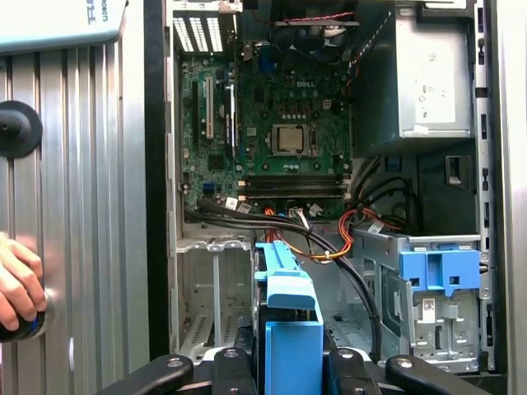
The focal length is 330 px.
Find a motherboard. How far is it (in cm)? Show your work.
Position in the image: (266, 123)
Edges: (182, 135), (349, 132)
Size in the image = sqrt((349 - 182)^2 + (135 - 132)^2) = 167 px
Actual size: about 24.3 cm
Distance from the camera = focal length * actual size / size in the image = 330 * 24.3 / 167 = 48.0 cm
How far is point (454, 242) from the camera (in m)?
0.333
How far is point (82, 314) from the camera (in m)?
0.475
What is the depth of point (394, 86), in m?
0.346
